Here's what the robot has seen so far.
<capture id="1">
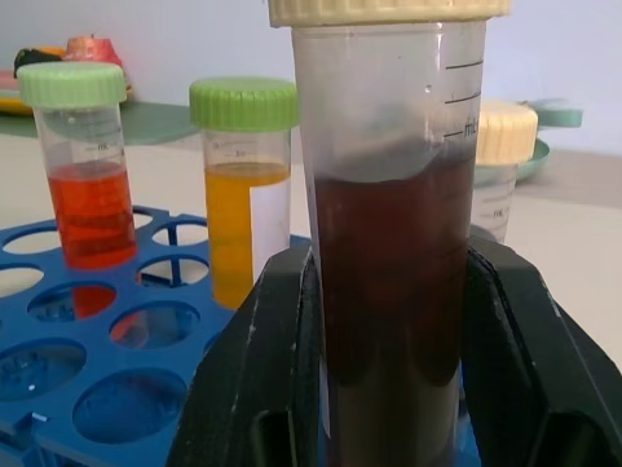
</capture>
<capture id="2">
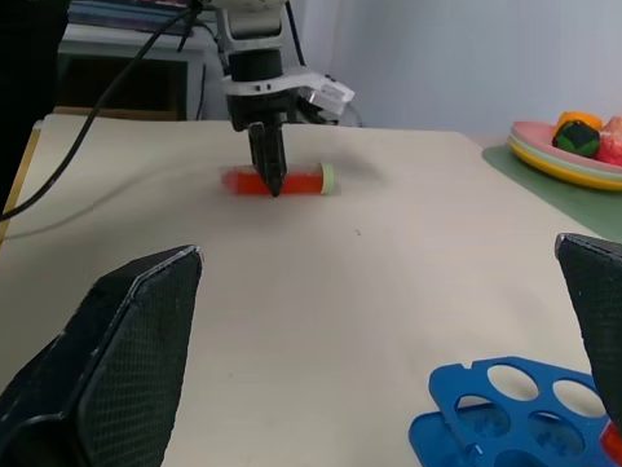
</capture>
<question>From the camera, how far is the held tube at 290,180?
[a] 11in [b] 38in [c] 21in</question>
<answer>c</answer>
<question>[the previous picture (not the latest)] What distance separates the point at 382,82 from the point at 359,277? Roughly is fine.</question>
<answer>1in</answer>
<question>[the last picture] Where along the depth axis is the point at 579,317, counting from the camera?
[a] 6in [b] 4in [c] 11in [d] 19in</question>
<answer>b</answer>
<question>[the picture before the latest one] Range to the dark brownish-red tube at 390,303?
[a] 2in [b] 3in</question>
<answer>b</answer>
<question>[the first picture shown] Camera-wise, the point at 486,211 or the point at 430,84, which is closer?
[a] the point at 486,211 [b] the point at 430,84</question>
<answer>b</answer>
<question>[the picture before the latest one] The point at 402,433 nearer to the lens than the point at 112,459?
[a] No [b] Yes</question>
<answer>b</answer>
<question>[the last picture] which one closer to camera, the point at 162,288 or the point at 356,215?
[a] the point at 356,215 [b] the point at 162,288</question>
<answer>b</answer>
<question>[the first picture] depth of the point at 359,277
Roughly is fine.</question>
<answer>3in</answer>
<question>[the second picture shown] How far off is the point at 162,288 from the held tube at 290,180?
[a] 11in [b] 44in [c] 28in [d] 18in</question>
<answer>d</answer>
